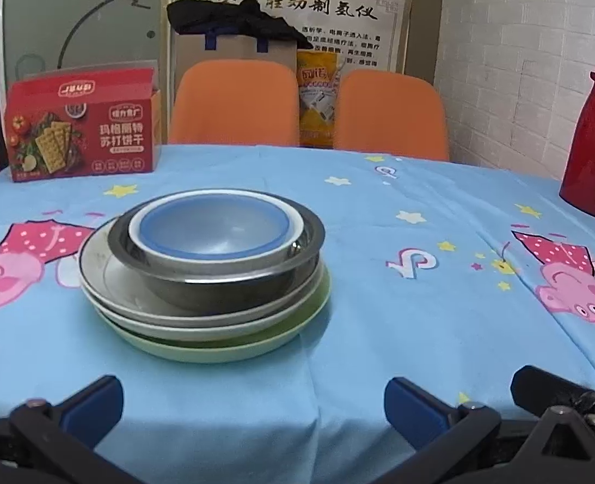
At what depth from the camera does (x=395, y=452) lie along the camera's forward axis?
20.9 cm

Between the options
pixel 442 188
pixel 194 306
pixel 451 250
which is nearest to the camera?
pixel 194 306

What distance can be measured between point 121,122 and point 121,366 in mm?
397

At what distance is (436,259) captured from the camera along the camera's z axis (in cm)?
38.6

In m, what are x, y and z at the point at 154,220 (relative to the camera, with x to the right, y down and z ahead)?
(-0.098, -0.016, 0.268)

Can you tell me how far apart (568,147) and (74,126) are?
1.008m

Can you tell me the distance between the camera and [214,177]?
0.533 m

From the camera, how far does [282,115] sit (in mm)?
1058

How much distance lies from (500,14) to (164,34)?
3.885 feet

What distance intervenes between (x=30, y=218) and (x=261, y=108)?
77.5cm

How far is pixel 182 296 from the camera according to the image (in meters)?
0.222

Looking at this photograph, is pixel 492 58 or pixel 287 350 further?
pixel 492 58

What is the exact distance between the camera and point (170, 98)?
4.615 feet

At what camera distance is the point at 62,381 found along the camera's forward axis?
0.199 metres

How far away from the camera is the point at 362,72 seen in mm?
1119

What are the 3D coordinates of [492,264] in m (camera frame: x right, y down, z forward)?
(0.204, 0.019, 0.390)

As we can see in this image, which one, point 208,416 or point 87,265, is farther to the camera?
point 87,265
